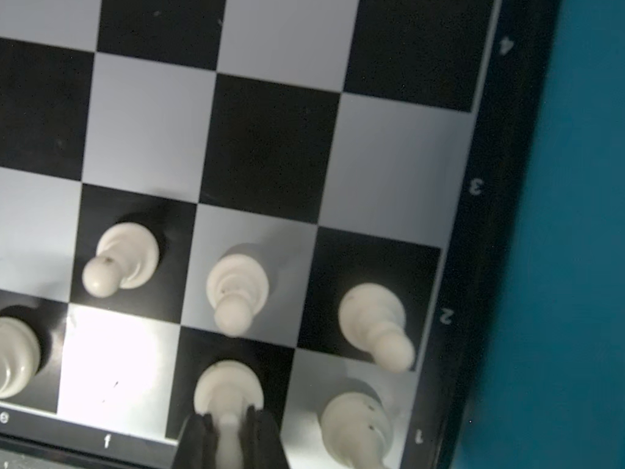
> I want to know how far the spot at column 14, row 316 is from the camera. Answer in a sentence.
Along the camera's viewing axis, the spot at column 14, row 316 is 10.2 cm out.
> Find which of the spot at column 511, row 289 and the spot at column 60, row 130 lies farther from the camera. Answer in a sentence.
Of the two, the spot at column 511, row 289 and the spot at column 60, row 130, the farther is the spot at column 511, row 289.
> How far away does the spot at column 327, row 112 sit from the point where this was shot? Answer in a sentence.
The estimated depth of the spot at column 327, row 112 from the camera is 10.3 cm.
> Distance from the spot at column 577, row 283 to the spot at column 511, row 289? Answer in a sentence.
The direct distance between the spot at column 511, row 289 and the spot at column 577, row 283 works out to 2.1 cm.
> quick q: the spot at column 65, row 314 under 7 cm from the cam? Return a boolean.
False
